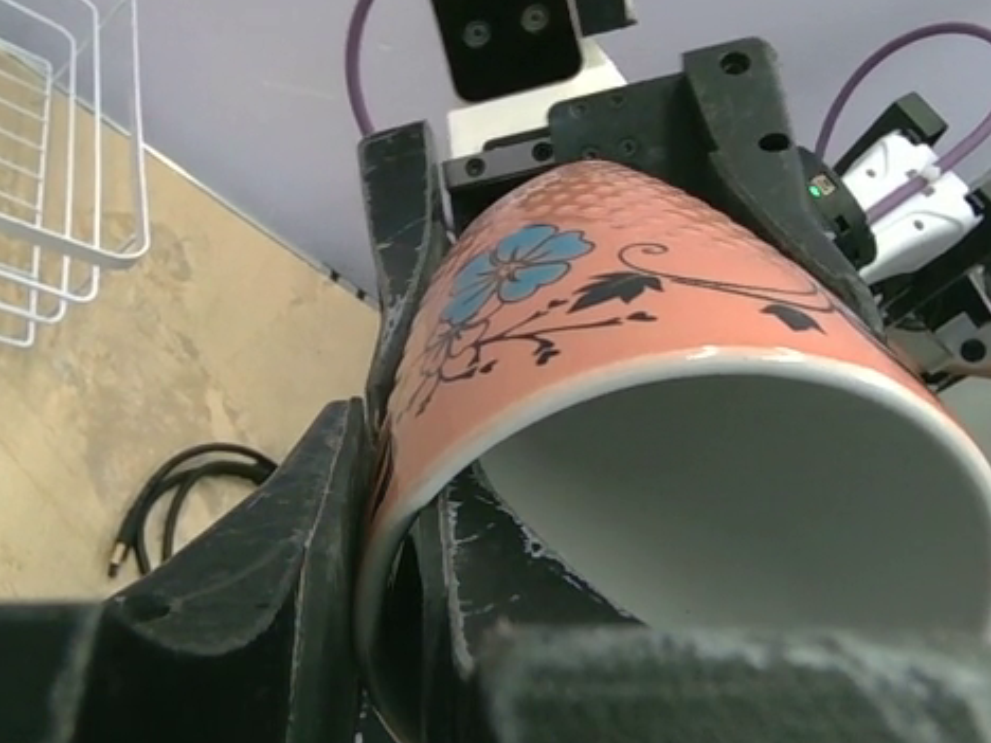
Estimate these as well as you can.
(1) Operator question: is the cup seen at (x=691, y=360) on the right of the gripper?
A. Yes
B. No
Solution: A. Yes
